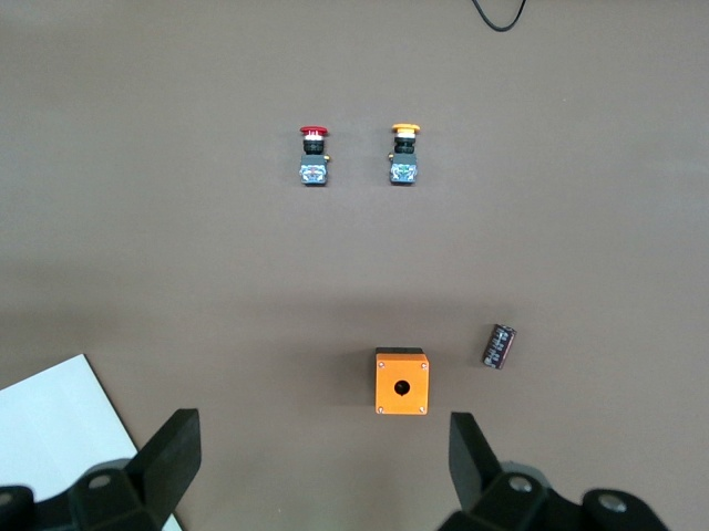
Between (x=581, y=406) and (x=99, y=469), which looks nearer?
(x=99, y=469)

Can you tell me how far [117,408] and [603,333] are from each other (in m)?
0.763

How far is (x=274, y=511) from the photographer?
0.690 m

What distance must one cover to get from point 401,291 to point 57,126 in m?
0.562

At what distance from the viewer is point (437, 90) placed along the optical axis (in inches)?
23.99

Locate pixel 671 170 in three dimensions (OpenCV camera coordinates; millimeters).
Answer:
(458, -140, 618)

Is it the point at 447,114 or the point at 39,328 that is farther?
the point at 39,328

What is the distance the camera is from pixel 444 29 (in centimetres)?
59.9

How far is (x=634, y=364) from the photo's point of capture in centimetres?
65.3

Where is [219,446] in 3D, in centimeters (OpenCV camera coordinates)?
(-21.8, 28.5, 67.8)

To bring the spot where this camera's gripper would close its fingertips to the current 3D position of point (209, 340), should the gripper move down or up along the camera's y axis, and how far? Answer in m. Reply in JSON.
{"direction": "down", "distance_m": 0.053}

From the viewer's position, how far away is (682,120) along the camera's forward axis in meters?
0.609

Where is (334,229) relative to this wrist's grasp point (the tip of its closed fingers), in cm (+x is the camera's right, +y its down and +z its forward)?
(-2.4, -11.5, 47.1)

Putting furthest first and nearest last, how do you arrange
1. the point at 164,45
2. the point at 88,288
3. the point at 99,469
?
the point at 88,288, the point at 164,45, the point at 99,469

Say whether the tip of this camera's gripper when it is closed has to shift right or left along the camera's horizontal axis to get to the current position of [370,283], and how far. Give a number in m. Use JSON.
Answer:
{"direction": "right", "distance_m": 0.031}

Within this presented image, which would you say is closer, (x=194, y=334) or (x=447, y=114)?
(x=447, y=114)

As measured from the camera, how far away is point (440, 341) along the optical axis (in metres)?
0.653

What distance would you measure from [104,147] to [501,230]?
0.596m

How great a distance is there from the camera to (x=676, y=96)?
60.6 centimetres

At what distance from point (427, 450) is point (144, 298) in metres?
0.499

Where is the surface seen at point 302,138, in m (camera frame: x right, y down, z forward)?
(-0.079, -0.186, 0.620)

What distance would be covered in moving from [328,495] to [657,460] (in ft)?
1.720

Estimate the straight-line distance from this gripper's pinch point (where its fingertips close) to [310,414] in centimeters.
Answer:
53.7

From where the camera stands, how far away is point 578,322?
646 millimetres

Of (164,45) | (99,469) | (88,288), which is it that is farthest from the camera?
(88,288)

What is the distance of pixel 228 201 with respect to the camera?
2.074 feet

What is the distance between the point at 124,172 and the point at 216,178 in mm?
137
